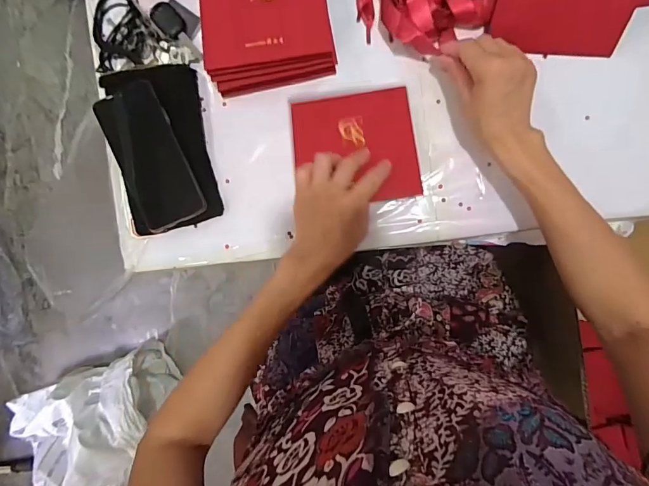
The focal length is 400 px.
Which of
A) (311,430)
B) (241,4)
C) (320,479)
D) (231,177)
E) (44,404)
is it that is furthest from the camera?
(44,404)

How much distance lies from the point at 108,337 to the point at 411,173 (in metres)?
1.396

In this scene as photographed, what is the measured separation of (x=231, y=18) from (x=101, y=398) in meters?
1.196

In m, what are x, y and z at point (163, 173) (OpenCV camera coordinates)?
(-0.194, -0.084, 0.477)

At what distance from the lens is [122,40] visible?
0.482 m

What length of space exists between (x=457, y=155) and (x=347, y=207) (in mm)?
171

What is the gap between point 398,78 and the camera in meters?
0.470

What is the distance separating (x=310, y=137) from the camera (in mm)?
467

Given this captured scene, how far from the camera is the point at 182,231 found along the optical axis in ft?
1.655

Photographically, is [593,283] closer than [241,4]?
Yes

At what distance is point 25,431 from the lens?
120.5cm

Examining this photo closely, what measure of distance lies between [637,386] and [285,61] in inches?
18.04

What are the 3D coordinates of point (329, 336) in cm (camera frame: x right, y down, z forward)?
(0.6, 11.7, 49.0)

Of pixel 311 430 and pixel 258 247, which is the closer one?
pixel 311 430

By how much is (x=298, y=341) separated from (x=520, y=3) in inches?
18.25

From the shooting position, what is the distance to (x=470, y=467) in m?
0.229

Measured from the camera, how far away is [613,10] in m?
0.420

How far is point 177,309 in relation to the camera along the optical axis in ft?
4.500

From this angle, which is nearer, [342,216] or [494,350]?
[342,216]

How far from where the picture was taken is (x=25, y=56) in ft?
4.438

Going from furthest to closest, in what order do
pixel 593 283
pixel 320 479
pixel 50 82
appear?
1. pixel 50 82
2. pixel 593 283
3. pixel 320 479

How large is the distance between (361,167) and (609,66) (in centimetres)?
31.2

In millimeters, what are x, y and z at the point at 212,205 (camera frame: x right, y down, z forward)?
(-137, -45, 482)
